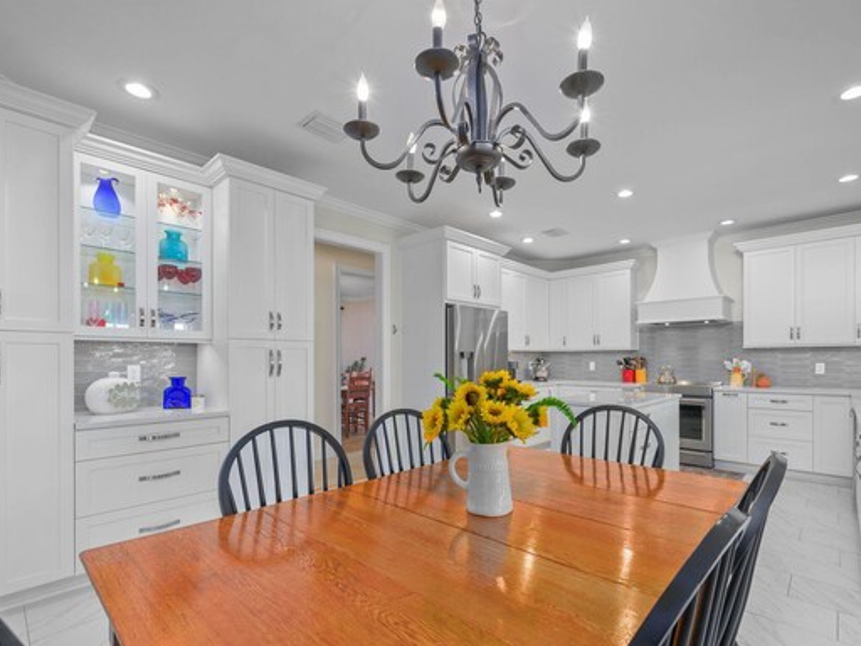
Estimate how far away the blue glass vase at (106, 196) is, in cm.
261.3
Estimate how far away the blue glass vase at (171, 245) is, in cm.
288.5
